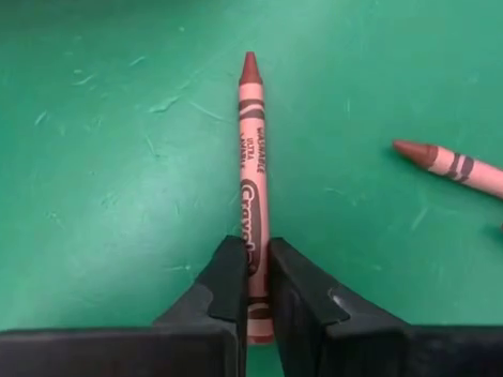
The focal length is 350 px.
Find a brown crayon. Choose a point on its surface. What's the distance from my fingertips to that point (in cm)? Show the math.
Where the fingertips would meet: at (257, 256), depth: about 11.0 cm
Brown crayon: at (250, 161), depth: about 9.8 cm
Forward = object depth - fingertip depth = 9.8 - 11.0 = -1.2 cm
Right of the fingertips: about -0.3 cm
Down from the fingertips: about -2.9 cm
Distance = sqrt(forward^2 + right^2 + down^2) = sqrt((-1.2)^2 + (-0.3)^2 + (-2.9)^2) = 3.2 cm
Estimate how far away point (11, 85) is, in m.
0.10
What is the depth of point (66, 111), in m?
0.10
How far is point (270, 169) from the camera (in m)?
0.10
